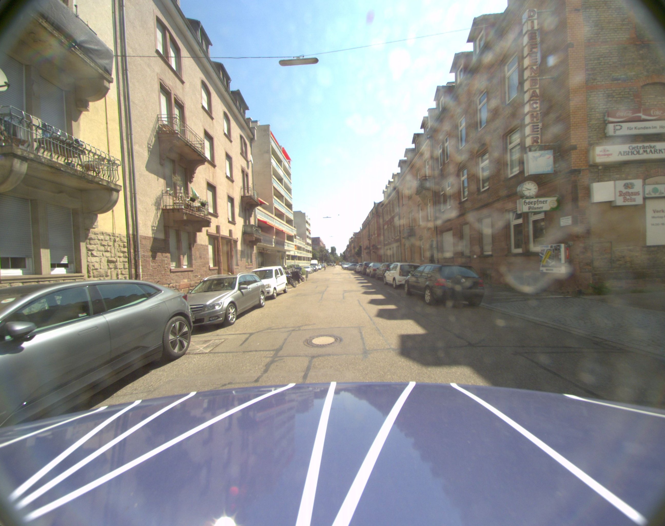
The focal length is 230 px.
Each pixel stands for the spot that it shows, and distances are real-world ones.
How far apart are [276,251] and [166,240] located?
2587 cm

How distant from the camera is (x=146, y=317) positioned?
3657mm

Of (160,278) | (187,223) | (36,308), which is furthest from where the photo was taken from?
(187,223)

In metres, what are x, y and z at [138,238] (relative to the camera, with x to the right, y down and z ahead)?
(-8.02, -1.09, 9.58)

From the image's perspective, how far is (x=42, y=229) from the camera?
6.39 m

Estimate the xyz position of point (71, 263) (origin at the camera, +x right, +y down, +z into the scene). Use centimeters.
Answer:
(-814, -6, 724)

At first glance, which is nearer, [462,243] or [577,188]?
[577,188]

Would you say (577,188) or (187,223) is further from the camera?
(187,223)

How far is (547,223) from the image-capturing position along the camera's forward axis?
29.2 ft

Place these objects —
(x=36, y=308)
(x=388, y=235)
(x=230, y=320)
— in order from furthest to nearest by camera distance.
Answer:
(x=388, y=235) → (x=230, y=320) → (x=36, y=308)

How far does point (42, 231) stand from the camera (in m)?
6.39

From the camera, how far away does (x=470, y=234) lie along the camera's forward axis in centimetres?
1424

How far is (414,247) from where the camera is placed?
85.2 ft

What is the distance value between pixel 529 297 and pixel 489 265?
383cm

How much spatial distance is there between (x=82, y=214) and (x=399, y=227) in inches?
1186

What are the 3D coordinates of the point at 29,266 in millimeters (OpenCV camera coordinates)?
(-8164, 24, 6264)

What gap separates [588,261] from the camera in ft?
25.9

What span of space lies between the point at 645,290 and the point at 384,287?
978 cm

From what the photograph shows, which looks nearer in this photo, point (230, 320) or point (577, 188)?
point (230, 320)

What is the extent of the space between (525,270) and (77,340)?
44.2ft

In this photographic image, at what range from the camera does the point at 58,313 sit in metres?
2.81

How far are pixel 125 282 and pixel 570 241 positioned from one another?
16122mm

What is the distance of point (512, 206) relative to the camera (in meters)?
10.7
